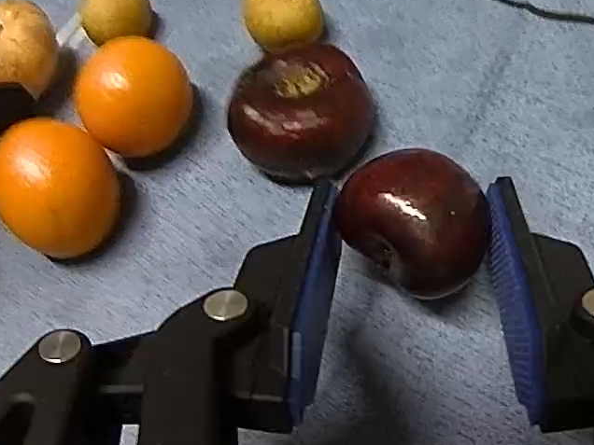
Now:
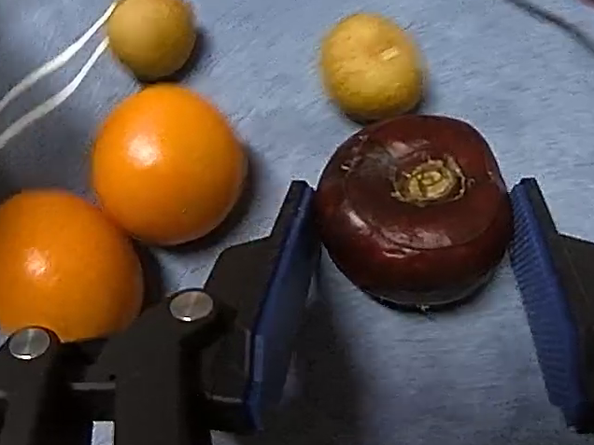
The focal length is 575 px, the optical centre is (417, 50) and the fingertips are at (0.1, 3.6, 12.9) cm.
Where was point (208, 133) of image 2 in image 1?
[161, 61]
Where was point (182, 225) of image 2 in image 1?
[146, 136]
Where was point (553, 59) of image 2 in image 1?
out of view
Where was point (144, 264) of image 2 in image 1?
[118, 172]
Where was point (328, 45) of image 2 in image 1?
out of view
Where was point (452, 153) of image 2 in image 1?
[319, 62]
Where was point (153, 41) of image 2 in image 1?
[116, 15]
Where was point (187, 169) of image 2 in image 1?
[147, 88]
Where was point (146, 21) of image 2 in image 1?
[109, 2]
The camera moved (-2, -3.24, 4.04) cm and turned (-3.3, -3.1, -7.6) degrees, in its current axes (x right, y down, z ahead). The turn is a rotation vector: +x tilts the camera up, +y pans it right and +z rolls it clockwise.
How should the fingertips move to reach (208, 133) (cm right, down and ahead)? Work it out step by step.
Match in image 1: (161, 61)
Lens distortion: large, but it has little effect on this depth
With the camera's turn undone = (161, 61) rotated by (3.3, 3.1, 7.6) degrees = (200, -3)
Disparity in y = -3 − 133 = -136 px
Pixels from centre = -3 − 50 = -53 px
Depth = (focal length × move down − pixels from centre × move ahead) ÷ disparity = (575 × (-3.24) − (-53) × 4.04) ÷ (-136) = (-1863 − (-214.12)) ÷ (-136) = -1648.88 ÷ (-136) = 12.1 cm
Right of the camera ≈ -4.7 cm
Down from the camera ≈ 1.9 cm
Offset = (right, down, depth) − fingertips = (-4.7, 1.9, 12.1) − (0.1, 3.6, 12.9) = (-4.8, -1.7, -0.8) cm
Between the fingers? no
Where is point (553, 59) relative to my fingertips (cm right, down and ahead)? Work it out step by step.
Match in image 1: out of view, so can't triangulate
Depth ≈ 15.7 cm
Right of the camera = (x − centre x) × depth ÷ focal length = (553 − 417) × 15.7 ÷ 575 = 3.7 cm
Down from the camera = (y − centre y) × depth ÷ focal length = (59 − 50) × 15.7 ÷ 575 = 0.2 cm
Offset = (right, down, depth) − fingertips = (3.7, 0.2, 15.7) − (0.1, 3.6, 12.9) = (3.6, -3.4, 2.8) cm
Between the fingers? no
